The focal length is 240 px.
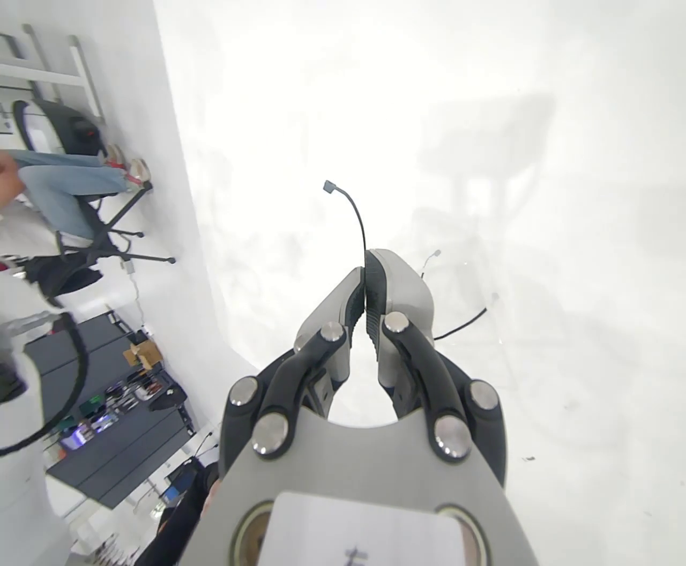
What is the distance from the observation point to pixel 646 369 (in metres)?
0.14

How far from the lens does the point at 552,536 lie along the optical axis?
0.23 meters

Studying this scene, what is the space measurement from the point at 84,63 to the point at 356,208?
2666 mm

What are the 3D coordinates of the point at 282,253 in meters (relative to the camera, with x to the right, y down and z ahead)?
(-0.094, -0.012, 0.276)

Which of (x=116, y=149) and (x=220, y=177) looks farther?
(x=116, y=149)

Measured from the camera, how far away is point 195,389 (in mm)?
3432

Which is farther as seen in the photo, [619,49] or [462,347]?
[462,347]

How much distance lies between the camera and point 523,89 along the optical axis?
0.13 metres

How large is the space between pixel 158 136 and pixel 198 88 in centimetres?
182.6

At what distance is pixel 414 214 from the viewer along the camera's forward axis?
0.18 meters

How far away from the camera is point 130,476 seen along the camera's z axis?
11.584 feet

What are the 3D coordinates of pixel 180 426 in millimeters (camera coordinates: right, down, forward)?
(-3082, 2736, 4024)

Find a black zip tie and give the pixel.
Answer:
(358, 220)

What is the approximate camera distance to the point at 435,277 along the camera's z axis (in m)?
0.19

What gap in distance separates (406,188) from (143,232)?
2867mm

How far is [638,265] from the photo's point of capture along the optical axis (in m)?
0.13

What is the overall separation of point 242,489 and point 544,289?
0.18 metres

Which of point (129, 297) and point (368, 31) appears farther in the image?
point (129, 297)
